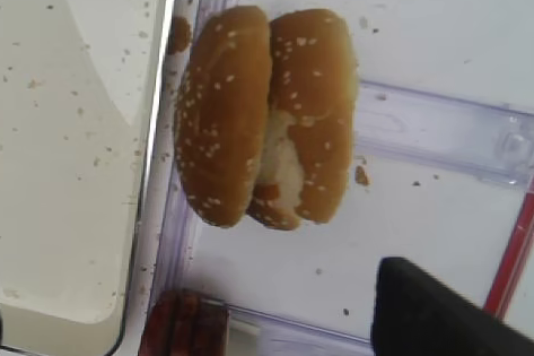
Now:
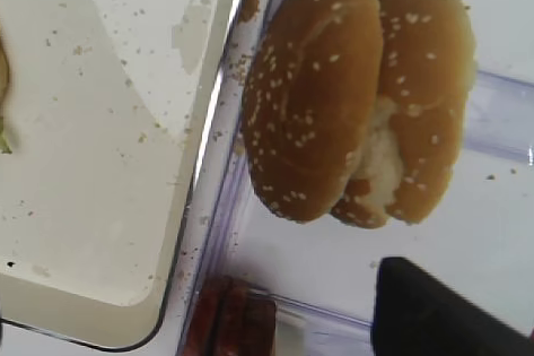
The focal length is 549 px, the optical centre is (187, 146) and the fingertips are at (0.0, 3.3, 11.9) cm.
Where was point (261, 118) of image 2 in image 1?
[181, 134]
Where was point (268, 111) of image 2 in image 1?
[185, 128]
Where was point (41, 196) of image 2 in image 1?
[6, 220]
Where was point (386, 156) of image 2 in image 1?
[290, 163]
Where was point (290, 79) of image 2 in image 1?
[200, 99]
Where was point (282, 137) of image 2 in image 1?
[197, 150]
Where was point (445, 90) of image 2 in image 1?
[332, 103]
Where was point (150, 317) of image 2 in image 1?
[112, 330]
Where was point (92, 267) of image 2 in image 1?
[58, 286]
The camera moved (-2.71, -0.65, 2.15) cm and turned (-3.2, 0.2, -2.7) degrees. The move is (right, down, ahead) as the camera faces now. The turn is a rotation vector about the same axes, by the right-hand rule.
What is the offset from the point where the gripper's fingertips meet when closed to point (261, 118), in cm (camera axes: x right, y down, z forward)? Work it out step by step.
Same point in image 1: (181, 134)
Lens distortion: small
With the camera's turn undone = (181, 134) rotated by (3.2, -0.2, 2.7) degrees = (180, 103)
Disparity in x = 180 - 261 = -81 px
Pixels from centre = 180 - 187 = -7 px
Depth = (focal length · move right - pixels from centre · move ahead) / disparity = (549 · (-2.71) - (-7) · 2.15) / (-81) = (-1487.79 - (-15.05)) / (-81) = -1472.74 / (-81) = 18.2 cm
Right of the camera = (x - centre x) · depth / focal length = (261 - 187) · 18.2 / 549 = 2.5 cm
Down from the camera = (y - centre y) · depth / focal length = (118 - 146) · 18.2 / 549 = -0.9 cm
Offset = (right, down, depth) - fingertips = (2.5, -0.9, 18.2) - (0.0, 3.3, 11.9) = (2.5, -4.2, 6.3) cm
Would closing now pinch that exact spot? no
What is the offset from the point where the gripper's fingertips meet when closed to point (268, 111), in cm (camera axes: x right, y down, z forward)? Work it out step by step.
Same point in image 1: (185, 128)
Lens distortion: small
With the camera's turn undone = (185, 128) rotated by (3.2, -0.2, 2.7) degrees = (185, 97)
Disparity in x = 185 - 268 = -83 px
Pixels from centre = 185 - 187 = -2 px
Depth = (focal length · move right - pixels from centre · move ahead) / disparity = (549 · (-2.71) - (-2) · 2.15) / (-83) = (-1487.79 - (-4.3)) / (-83) = -1483.49 / (-83) = 17.9 cm
Right of the camera = (x - centre x) · depth / focal length = (268 - 187) · 17.9 / 549 = 2.6 cm
Down from the camera = (y - centre y) · depth / focal length = (111 - 146) · 17.9 / 549 = -1.1 cm
Offset = (right, down, depth) - fingertips = (2.6, -1.1, 17.9) - (0.0, 3.3, 11.9) = (2.6, -4.4, 6.0) cm
Would closing now pinch that exact spot? no
